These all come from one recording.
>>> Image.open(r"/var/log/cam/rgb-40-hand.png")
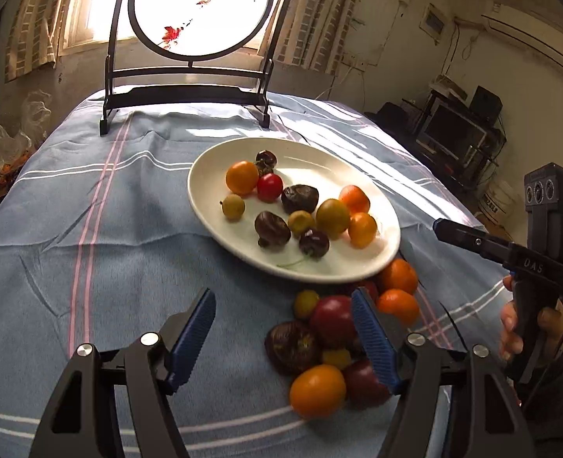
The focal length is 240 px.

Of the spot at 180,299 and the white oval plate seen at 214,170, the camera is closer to the spot at 180,299.
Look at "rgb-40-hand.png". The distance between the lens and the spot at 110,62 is twenty-eight centimetres.
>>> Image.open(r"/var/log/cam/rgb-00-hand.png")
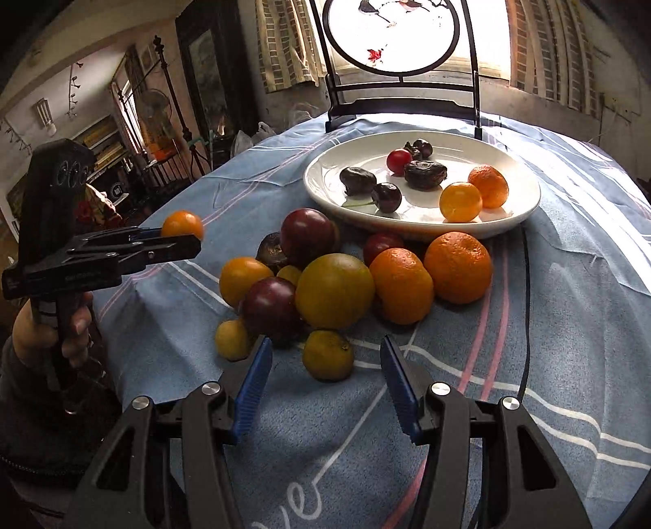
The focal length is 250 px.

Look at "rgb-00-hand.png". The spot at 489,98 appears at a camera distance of seventy-four centimetres.
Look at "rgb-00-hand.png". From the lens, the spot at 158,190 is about two hundred eighty centimetres away.
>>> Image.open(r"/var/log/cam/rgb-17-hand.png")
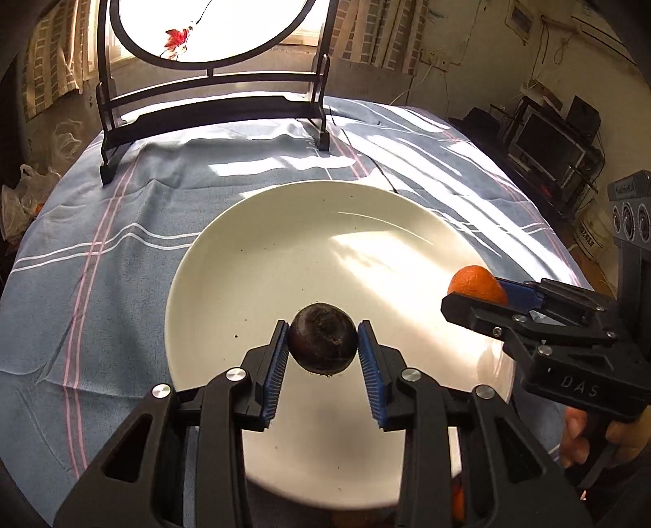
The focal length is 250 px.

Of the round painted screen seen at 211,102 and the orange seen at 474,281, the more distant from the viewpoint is the round painted screen.
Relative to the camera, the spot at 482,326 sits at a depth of eleven centimetres.
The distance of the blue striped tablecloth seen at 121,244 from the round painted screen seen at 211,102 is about twenty-six centimetres.
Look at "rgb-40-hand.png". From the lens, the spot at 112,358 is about six centimetres away.
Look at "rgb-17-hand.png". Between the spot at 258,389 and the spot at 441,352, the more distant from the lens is the spot at 441,352.
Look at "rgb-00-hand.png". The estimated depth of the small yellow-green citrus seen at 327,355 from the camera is twelve centimetres.
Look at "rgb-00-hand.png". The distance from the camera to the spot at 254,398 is nine centimetres.
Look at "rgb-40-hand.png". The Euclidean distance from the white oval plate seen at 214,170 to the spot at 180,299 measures seventeen centimetres.
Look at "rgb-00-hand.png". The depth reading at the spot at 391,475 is eight centimetres.
